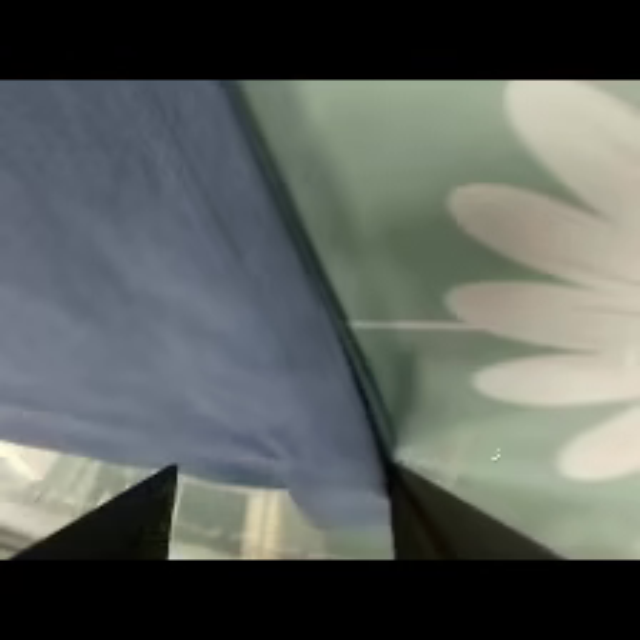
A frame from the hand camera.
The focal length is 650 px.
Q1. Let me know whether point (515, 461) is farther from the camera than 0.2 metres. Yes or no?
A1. No.

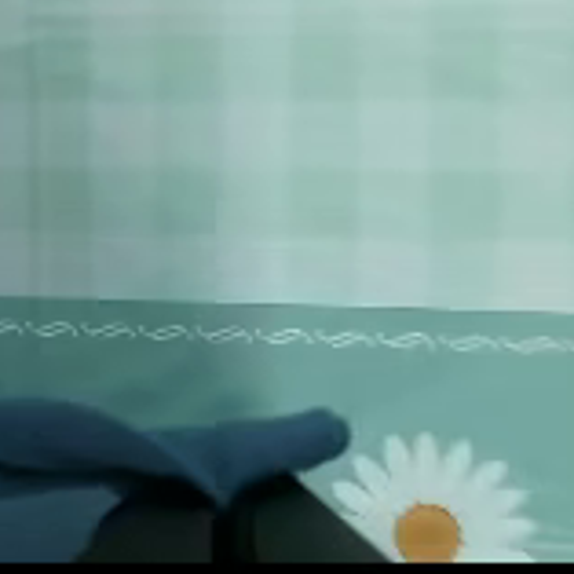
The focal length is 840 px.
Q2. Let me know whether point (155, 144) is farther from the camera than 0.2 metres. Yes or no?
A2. Yes.

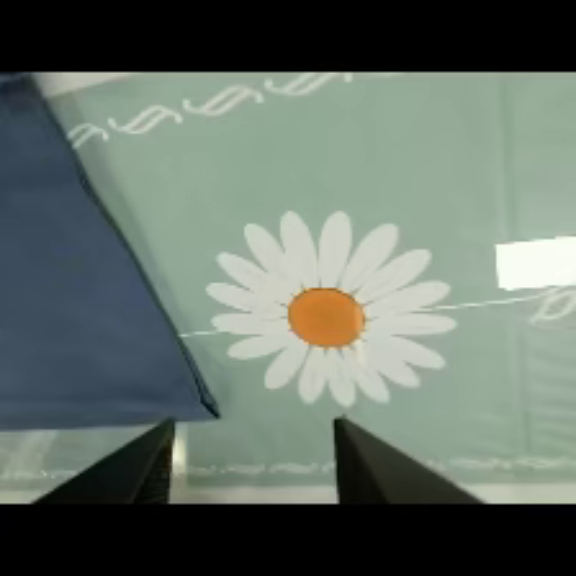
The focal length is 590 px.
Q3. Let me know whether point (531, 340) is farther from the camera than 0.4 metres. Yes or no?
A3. No.

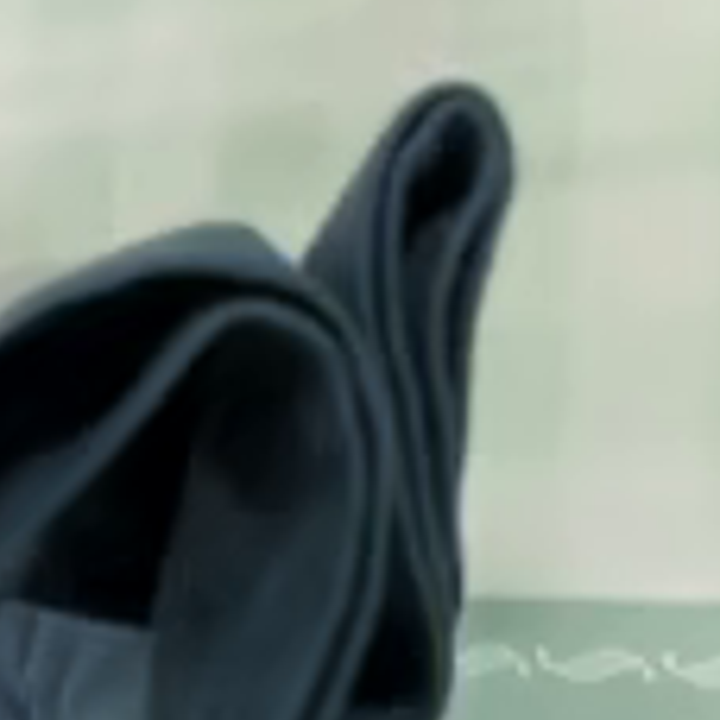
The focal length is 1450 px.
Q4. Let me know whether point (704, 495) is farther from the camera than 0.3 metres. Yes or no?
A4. Yes.

